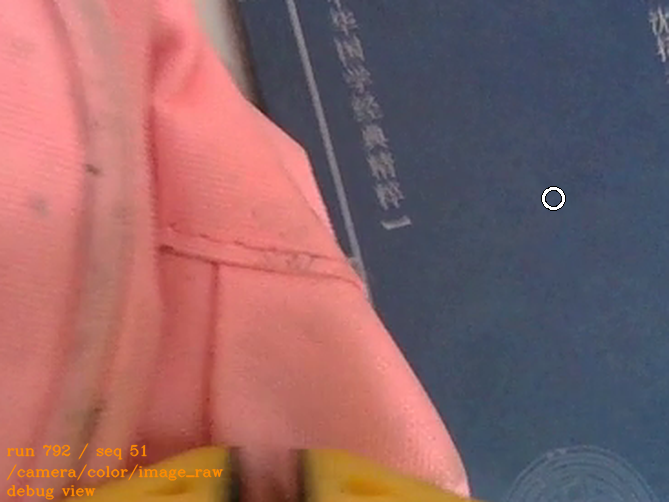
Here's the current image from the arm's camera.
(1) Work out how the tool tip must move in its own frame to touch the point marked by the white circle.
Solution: right by 5.1 centimeters, up by 1.9 centimeters, forward by 4.8 centimeters
